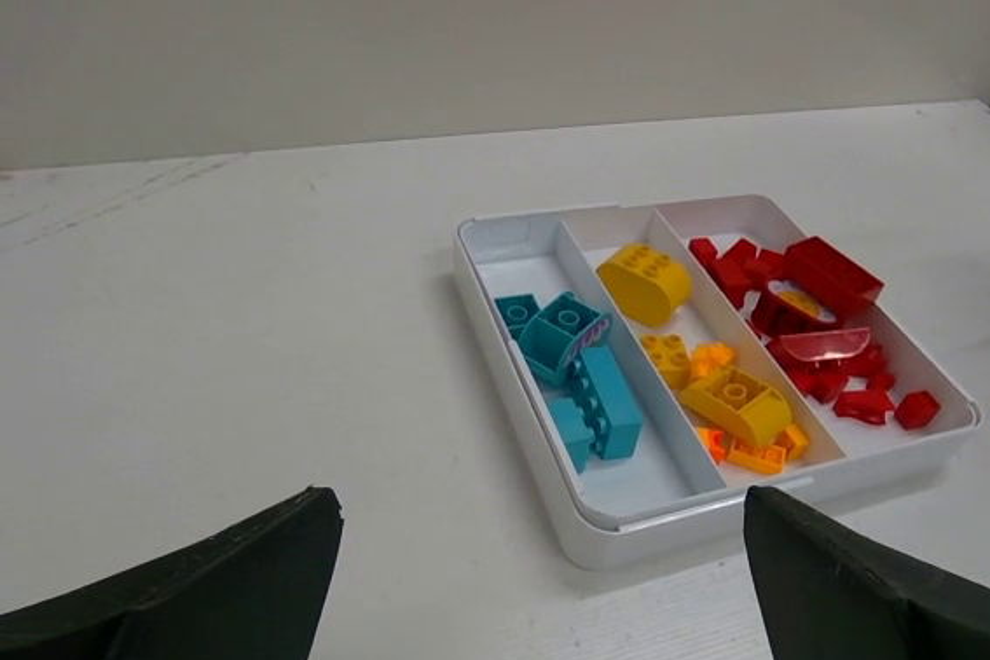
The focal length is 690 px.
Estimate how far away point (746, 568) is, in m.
0.37
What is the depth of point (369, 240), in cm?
52.2
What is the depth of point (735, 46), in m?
0.67
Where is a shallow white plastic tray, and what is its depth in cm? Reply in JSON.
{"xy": [669, 508], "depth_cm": 34.0}
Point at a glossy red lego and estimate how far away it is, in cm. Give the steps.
Location: (917, 409)
Opposite edges: (901, 425), (931, 395)
Size in pixels = sqrt((931 - 901)^2 + (425 - 395)^2) = 42 px
True size ≈ 2.6 cm
Distance from the camera = focal length * true size / size in pixels = 690 * 2.6 / 42 = 42.7 cm
